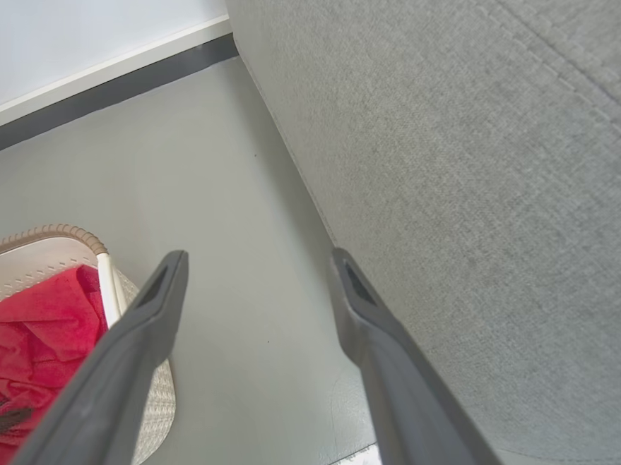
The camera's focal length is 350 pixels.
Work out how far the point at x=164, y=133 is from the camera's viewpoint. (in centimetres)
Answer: 49.6 cm
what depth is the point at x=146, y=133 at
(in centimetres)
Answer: 50.2 cm
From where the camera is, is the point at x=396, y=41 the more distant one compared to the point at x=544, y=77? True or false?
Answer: True
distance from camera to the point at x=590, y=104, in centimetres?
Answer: 10.0 cm
